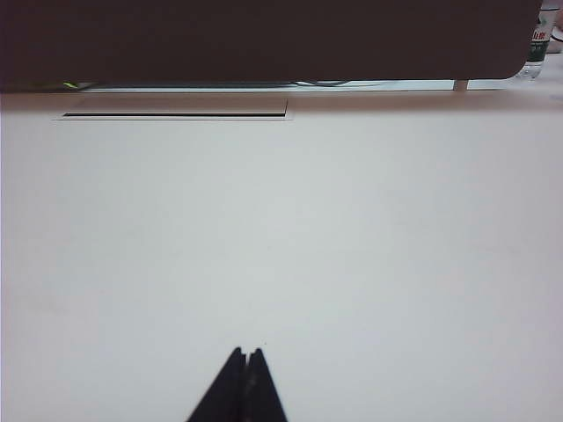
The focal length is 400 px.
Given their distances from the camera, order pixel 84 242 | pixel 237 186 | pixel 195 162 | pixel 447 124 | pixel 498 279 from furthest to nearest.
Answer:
1. pixel 447 124
2. pixel 195 162
3. pixel 237 186
4. pixel 84 242
5. pixel 498 279

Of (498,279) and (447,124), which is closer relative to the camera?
(498,279)

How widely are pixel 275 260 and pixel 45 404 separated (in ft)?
0.599

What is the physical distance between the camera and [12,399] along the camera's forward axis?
0.775 ft

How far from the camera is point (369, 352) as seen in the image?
258 millimetres

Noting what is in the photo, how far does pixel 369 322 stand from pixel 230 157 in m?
0.307

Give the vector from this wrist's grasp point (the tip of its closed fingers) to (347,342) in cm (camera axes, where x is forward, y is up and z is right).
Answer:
(16.9, -5.1, 4.9)

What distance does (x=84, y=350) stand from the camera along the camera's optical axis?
0.873 ft

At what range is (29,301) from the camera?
30.6 cm

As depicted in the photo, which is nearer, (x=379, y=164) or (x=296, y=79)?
(x=379, y=164)

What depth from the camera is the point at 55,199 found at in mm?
437

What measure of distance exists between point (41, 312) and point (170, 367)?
0.118 metres

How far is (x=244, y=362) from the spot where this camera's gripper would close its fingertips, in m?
0.170

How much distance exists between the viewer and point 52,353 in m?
0.264

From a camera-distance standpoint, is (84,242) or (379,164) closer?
(84,242)

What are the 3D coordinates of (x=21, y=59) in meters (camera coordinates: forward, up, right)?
(0.751, 0.283, -0.498)

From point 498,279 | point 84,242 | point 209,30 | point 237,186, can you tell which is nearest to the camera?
point 498,279

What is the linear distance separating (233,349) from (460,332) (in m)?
0.152

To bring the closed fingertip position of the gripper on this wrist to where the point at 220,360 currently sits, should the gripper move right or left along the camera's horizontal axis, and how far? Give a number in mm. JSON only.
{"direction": "left", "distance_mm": 33}

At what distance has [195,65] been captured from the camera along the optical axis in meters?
0.733

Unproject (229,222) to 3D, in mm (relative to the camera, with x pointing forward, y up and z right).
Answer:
(390, -13, -56)

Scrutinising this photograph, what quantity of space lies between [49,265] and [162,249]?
0.304 ft

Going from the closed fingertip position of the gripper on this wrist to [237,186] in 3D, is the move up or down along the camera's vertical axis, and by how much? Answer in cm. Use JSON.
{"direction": "up", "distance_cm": 6.3}

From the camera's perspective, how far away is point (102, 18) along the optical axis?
2.288 feet

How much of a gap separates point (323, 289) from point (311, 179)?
180mm

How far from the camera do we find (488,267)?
1.066 feet

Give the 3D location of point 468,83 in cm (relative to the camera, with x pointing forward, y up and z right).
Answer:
(74.2, 23.4, 33.6)
